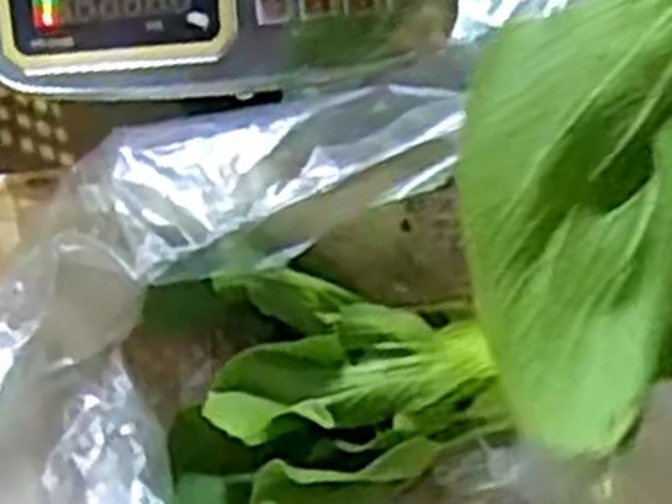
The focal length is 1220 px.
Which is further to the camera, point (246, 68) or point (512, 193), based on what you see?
point (246, 68)

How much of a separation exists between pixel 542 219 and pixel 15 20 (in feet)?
1.14

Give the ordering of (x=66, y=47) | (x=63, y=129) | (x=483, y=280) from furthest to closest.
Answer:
(x=63, y=129)
(x=66, y=47)
(x=483, y=280)

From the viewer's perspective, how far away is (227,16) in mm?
596

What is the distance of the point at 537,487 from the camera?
69.3 centimetres

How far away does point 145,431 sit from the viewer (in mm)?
632

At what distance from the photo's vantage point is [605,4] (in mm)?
345

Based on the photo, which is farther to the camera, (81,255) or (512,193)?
(81,255)

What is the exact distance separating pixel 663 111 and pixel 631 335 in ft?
0.22

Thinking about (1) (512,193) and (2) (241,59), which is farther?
(2) (241,59)

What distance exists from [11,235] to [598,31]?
40.1 centimetres

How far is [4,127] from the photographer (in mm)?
934

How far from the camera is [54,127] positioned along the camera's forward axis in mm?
930

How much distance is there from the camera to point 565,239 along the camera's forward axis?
343 mm

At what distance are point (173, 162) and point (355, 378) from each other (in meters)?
0.17

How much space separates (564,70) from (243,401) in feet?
1.20

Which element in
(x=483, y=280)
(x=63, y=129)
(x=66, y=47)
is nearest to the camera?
(x=483, y=280)

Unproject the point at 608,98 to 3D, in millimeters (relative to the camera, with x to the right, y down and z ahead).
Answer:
(76, -43, 342)

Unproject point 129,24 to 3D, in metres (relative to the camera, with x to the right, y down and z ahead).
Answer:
(-0.102, -0.113, 0.594)

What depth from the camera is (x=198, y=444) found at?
0.70 meters

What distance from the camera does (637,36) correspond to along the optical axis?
1.135 feet

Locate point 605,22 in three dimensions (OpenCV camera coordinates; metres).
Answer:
(0.075, -0.064, 0.344)

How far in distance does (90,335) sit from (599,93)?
0.38m
